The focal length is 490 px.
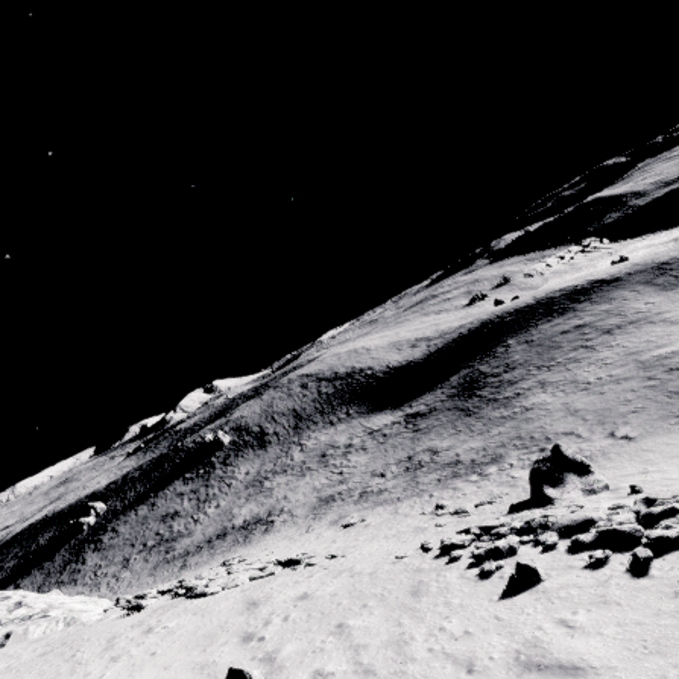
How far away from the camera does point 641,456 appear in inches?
924

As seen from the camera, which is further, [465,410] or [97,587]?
[97,587]

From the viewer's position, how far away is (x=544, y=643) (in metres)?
9.16

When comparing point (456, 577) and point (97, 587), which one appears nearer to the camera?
point (456, 577)

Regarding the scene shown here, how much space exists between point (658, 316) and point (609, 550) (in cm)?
4388

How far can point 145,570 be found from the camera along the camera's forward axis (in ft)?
207

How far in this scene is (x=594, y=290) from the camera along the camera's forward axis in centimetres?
6671

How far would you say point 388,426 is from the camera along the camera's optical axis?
68.8 meters

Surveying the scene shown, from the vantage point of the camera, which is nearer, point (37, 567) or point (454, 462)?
point (454, 462)

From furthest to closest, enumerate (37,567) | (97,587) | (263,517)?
(37,567)
(97,587)
(263,517)

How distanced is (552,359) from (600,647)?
46.6 metres

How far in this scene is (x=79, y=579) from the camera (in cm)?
7064

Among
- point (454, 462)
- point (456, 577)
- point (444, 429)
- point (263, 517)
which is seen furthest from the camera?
point (263, 517)

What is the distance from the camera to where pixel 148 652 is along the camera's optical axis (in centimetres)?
1577

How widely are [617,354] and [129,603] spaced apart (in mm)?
39494

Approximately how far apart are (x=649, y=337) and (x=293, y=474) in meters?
47.0

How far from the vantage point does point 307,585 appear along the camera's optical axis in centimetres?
1854

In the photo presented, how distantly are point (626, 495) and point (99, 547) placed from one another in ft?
253

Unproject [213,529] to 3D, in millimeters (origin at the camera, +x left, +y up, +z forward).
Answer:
(14683, -22584, 64309)

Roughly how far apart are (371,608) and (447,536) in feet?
22.5

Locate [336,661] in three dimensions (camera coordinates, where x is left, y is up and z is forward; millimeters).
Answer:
(-44, -6746, 11240)

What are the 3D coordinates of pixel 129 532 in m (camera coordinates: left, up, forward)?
(29.23, -27.02, 77.46)

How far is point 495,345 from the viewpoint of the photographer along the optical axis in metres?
70.4
